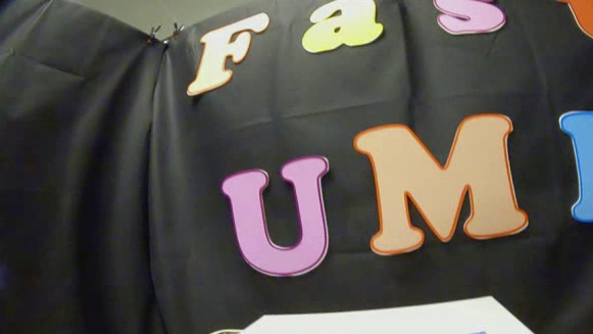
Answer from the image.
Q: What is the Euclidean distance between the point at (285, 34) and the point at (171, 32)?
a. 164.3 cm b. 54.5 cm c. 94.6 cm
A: b
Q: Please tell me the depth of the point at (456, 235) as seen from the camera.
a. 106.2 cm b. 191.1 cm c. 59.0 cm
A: c
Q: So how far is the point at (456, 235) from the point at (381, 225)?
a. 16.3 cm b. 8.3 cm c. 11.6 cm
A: a
